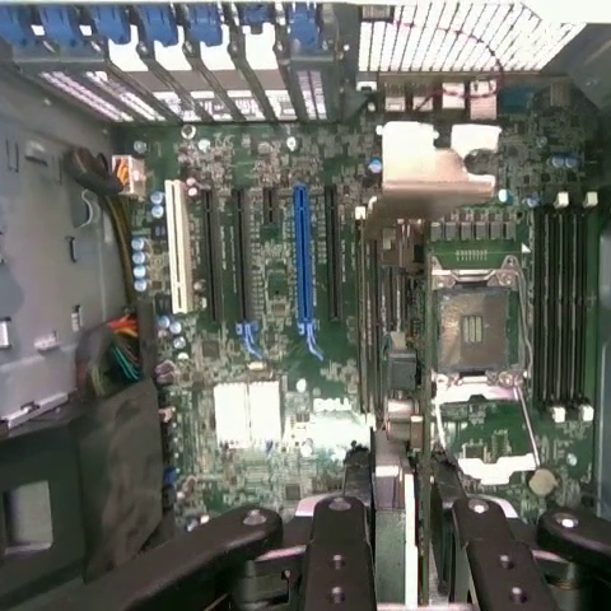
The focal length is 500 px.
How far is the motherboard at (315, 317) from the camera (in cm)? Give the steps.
True span ~ 30.4 cm
Edges: (159, 329), (595, 298)
Span in the image = sqrt((595 - 159)**2 + (329 - 298)**2) = 437 px
Distance = focal length * true span / span in the image = 500 * 30.4 / 437 = 34.8 cm
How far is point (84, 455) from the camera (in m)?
0.238
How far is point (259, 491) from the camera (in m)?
0.358
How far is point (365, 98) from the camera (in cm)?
32.5
